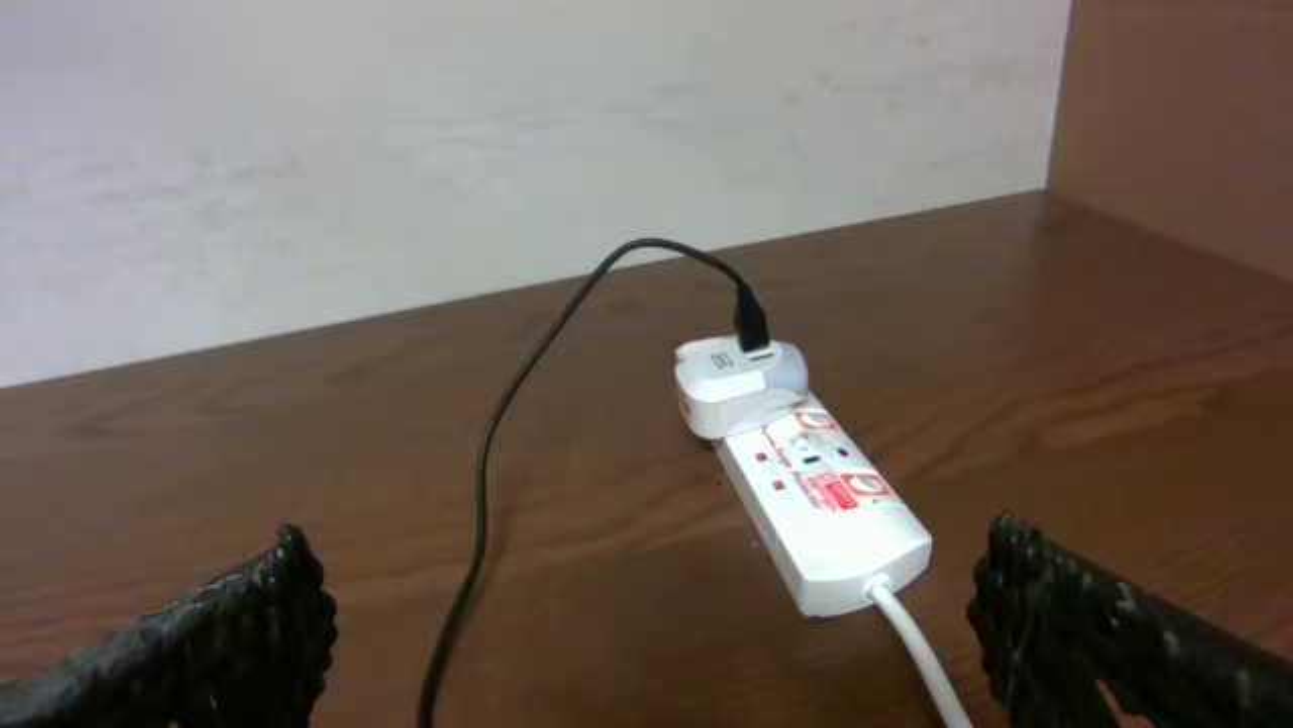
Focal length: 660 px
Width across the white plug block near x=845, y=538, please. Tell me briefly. The breadth of the white plug block near x=845, y=538 is about 6.4 centimetres.
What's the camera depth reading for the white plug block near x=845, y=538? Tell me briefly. In camera coordinates, the white plug block near x=845, y=538 has a depth of 28.1 centimetres.
